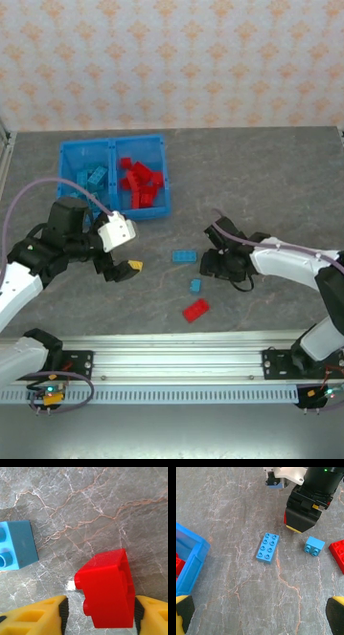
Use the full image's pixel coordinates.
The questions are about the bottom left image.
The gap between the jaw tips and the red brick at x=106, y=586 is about 3.6 centimetres.
